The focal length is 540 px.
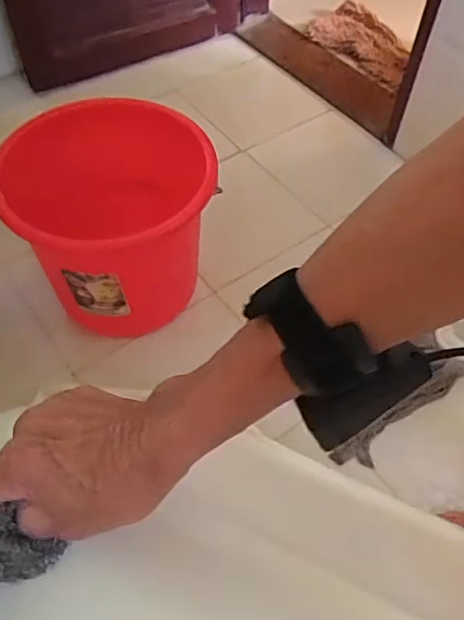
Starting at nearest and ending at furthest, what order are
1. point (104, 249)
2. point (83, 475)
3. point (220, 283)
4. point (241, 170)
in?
point (83, 475) < point (104, 249) < point (220, 283) < point (241, 170)

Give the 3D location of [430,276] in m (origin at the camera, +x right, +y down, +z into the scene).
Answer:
(0.077, -0.013, 0.207)

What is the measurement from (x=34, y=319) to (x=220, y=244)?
0.391m

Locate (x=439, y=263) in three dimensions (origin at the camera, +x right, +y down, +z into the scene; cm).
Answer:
(7.9, -1.8, 20.3)

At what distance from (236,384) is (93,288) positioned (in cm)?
61.8

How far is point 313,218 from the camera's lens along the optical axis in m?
1.184

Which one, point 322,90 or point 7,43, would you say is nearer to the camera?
point 7,43

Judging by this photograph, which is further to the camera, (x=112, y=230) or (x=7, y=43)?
(x=7, y=43)

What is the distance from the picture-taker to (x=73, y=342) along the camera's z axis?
38.27 inches

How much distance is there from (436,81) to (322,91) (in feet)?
1.296

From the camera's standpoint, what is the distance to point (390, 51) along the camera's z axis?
144.6 centimetres

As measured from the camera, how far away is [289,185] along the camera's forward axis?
1231 mm

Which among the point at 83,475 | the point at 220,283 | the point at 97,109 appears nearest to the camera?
the point at 83,475

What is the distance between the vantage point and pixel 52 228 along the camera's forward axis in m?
0.826

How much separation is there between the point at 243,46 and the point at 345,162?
474 mm

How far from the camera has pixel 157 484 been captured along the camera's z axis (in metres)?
0.264

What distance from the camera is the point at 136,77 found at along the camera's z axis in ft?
4.425

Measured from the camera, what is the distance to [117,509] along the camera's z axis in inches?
10.57

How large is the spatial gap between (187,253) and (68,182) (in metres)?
0.217

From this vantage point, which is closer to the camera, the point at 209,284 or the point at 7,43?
the point at 209,284

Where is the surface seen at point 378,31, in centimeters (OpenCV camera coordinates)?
(41.5, -78.8, 151.5)

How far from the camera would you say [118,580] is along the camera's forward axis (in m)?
0.315

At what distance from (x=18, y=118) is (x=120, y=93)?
0.252m
